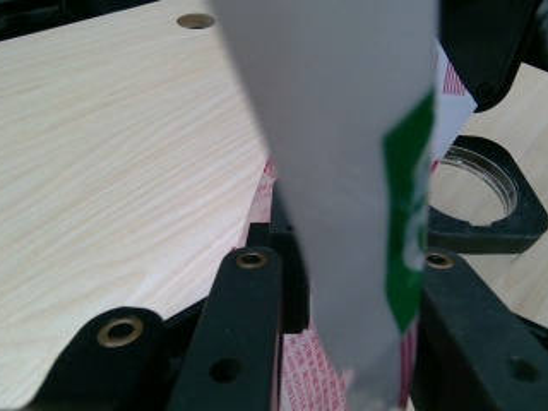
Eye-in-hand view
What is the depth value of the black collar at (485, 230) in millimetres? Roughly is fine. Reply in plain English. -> The range from the camera to the black collar at (485, 230) is 163 mm.
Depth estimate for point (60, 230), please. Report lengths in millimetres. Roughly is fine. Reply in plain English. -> The camera is separated from point (60, 230) by 258 mm.
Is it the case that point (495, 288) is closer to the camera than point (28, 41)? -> Yes.
